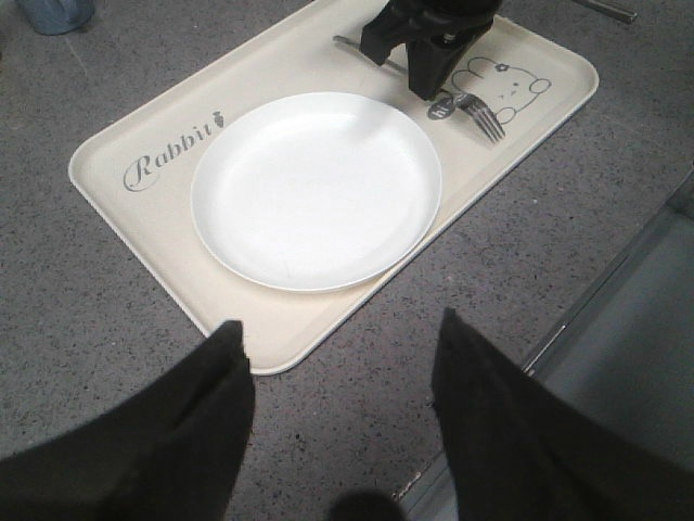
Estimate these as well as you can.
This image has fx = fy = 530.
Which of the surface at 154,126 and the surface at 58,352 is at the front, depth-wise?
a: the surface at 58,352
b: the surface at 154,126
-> a: the surface at 58,352
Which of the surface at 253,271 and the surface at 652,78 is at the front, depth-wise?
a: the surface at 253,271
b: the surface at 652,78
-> a: the surface at 253,271
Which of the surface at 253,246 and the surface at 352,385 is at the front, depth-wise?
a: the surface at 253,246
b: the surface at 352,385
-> b: the surface at 352,385
